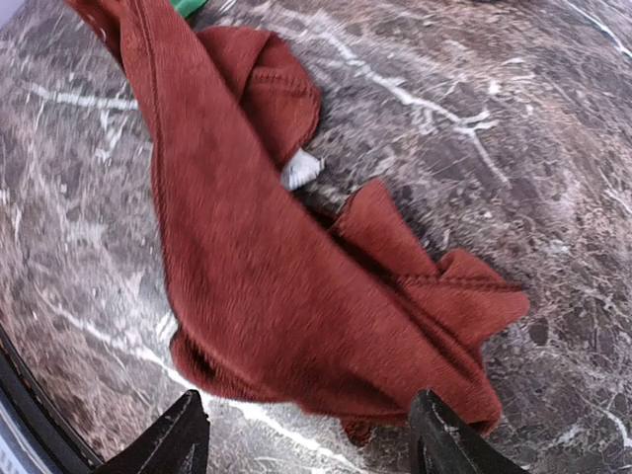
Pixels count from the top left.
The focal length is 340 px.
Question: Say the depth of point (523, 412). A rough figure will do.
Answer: 15 centimeters.

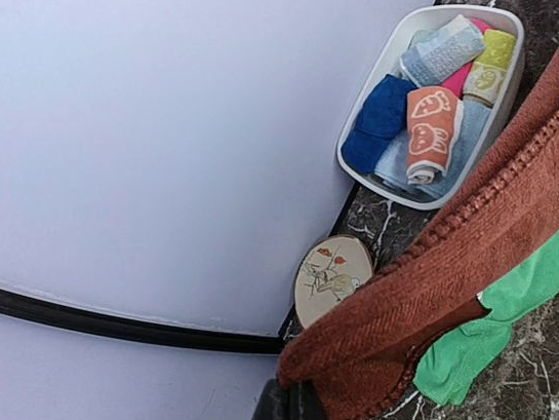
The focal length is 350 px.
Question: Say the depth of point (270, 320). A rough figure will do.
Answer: 75 centimeters.

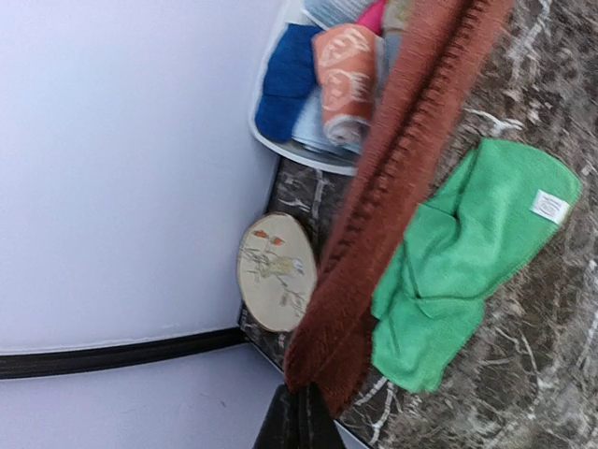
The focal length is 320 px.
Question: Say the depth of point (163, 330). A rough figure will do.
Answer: 56 centimeters.

